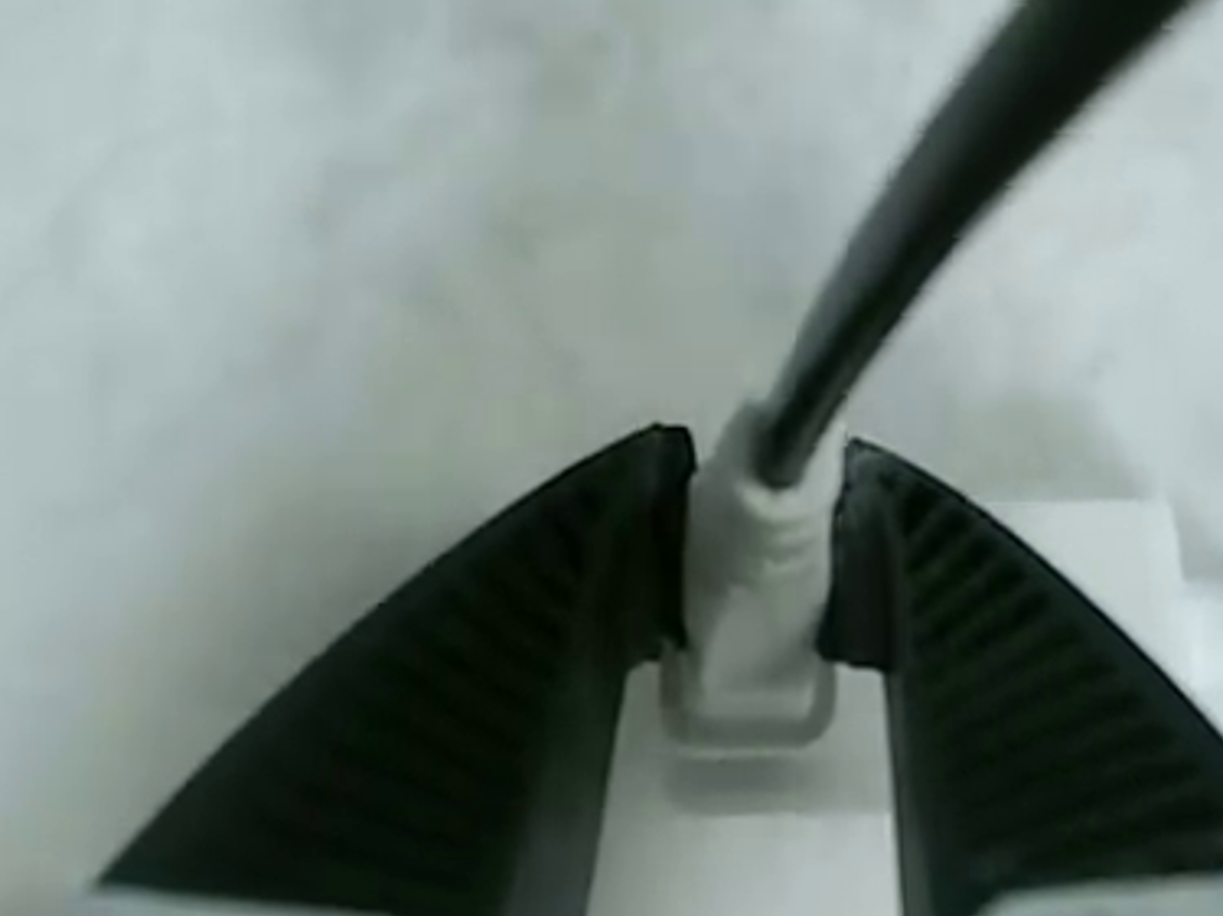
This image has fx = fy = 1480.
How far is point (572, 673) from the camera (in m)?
0.10
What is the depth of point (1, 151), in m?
0.18
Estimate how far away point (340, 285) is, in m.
0.17
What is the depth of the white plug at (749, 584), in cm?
13.2
